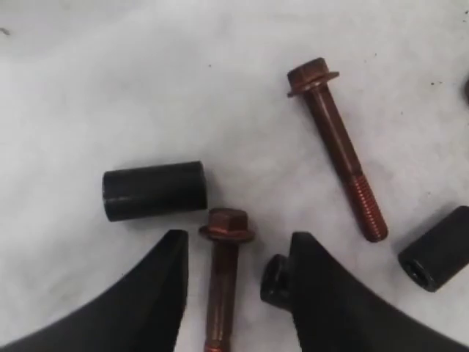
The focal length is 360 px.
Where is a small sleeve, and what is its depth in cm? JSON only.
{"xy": [275, 282], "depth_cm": 13.3}
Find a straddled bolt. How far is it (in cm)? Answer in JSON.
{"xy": [223, 279], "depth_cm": 13.3}
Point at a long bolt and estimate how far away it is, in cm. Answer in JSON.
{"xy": [337, 147], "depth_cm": 14.0}
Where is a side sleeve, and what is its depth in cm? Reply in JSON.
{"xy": [153, 191], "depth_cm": 12.5}
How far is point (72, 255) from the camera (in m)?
0.135
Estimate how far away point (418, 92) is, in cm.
15.5
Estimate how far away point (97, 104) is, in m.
0.138
